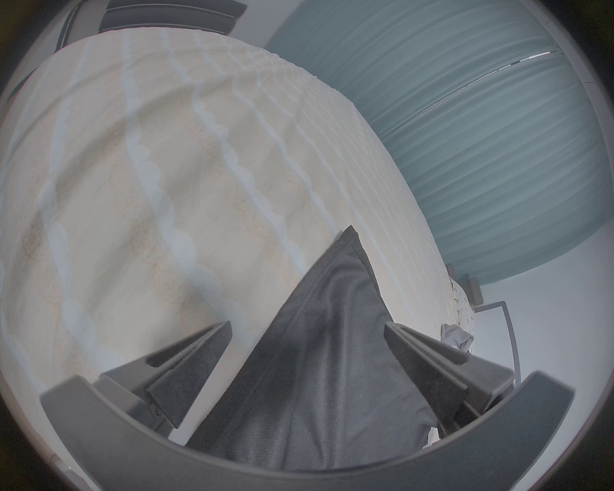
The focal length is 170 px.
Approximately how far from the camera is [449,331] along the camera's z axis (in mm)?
447

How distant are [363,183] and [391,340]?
332 mm

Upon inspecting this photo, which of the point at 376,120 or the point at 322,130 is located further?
the point at 376,120

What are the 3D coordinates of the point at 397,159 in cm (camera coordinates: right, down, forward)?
(76.5, -70.9, 117.3)

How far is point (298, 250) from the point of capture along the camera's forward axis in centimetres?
15.8

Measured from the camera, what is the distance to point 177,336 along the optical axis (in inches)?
2.91

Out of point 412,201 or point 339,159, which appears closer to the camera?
point 339,159

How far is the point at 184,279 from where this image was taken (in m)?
0.088

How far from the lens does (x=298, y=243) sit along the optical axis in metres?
0.160

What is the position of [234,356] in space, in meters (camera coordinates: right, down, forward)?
(-0.046, 0.072, 0.091)

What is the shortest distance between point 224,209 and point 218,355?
4.01 inches

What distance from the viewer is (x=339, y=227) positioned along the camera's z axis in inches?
8.56

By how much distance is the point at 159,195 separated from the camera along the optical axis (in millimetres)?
88

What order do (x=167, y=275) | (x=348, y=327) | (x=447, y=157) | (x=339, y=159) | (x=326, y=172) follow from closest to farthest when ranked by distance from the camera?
(x=167, y=275) < (x=348, y=327) < (x=326, y=172) < (x=339, y=159) < (x=447, y=157)

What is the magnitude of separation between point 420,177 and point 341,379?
1532 mm

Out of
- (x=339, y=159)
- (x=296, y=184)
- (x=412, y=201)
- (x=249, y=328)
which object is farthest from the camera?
(x=412, y=201)

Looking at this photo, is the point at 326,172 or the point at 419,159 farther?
the point at 419,159

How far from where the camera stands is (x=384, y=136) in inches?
44.49

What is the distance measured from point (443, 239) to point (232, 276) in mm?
1771

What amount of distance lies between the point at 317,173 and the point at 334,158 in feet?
0.318

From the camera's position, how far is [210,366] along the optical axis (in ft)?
0.213

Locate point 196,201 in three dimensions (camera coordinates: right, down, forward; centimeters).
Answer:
(-8.1, -3.3, 10.7)

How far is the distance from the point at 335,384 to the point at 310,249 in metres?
0.132
